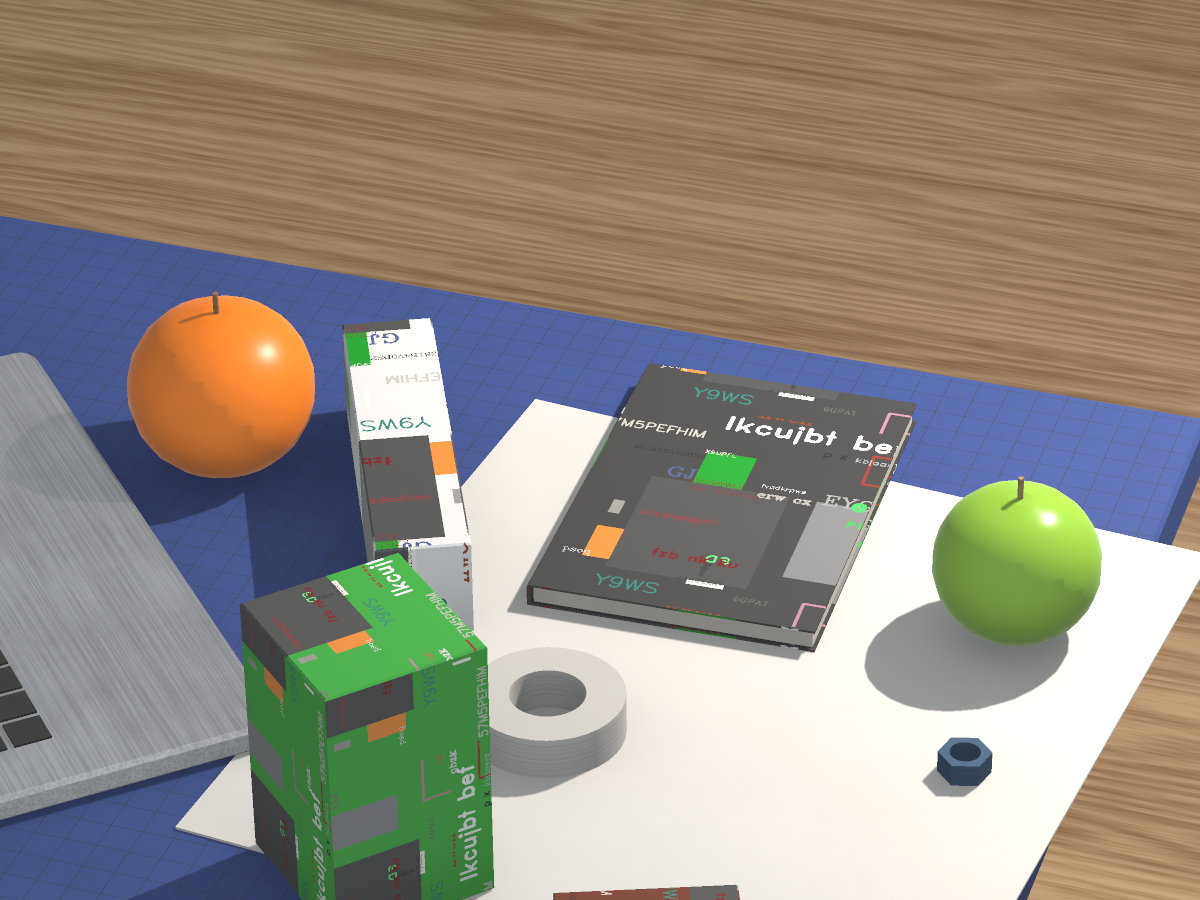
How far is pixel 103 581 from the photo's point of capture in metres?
1.885

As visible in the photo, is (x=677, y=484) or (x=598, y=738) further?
(x=677, y=484)

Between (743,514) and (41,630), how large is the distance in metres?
0.311

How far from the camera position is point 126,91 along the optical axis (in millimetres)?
3967

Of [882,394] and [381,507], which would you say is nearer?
[381,507]

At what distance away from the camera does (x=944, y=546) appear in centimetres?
183.9

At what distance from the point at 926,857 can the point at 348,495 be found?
35.8 centimetres

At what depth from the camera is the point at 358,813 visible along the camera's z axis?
1670 millimetres

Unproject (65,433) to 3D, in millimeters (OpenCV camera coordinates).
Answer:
(-241, -7, 1984)

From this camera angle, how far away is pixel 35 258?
2.140 m

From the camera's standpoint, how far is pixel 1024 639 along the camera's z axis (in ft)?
6.028

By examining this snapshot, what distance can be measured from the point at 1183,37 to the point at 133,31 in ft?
3.177

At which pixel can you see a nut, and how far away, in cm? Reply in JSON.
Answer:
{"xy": [964, 761], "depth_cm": 177.6}

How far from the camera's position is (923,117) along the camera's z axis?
391.2 cm

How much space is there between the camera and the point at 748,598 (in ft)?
6.143

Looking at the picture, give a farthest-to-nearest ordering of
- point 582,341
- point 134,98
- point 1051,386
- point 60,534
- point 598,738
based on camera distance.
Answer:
point 134,98 > point 1051,386 > point 582,341 > point 60,534 > point 598,738

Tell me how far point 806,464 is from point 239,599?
0.860 feet

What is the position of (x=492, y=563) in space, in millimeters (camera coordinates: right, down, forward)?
(-47, 49, 1915)
